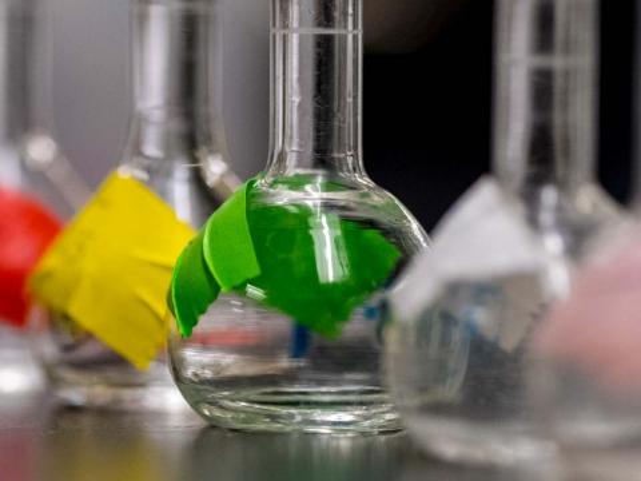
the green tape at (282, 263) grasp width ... 0.6 inches
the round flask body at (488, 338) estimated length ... 1.6 inches
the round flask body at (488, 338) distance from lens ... 12.7 inches
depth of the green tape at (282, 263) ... 14.3 inches
